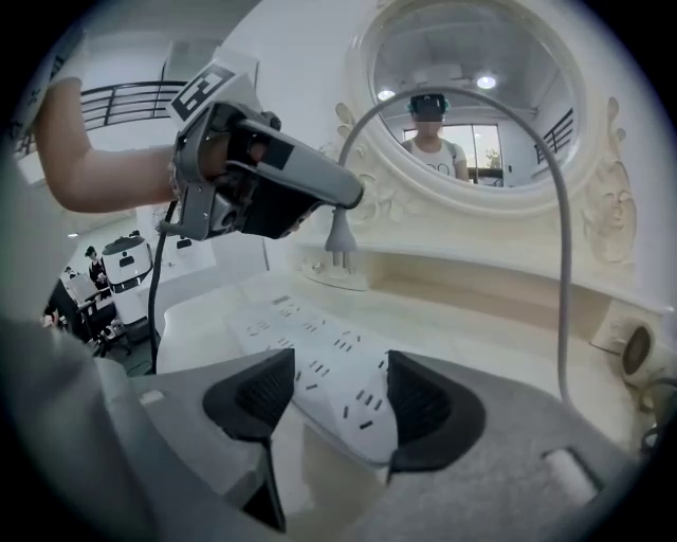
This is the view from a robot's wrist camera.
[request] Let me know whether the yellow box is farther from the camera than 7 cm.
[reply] I can't spot any yellow box.
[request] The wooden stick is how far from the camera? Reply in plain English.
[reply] There isn't a wooden stick in this view.
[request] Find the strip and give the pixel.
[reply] (333, 380)
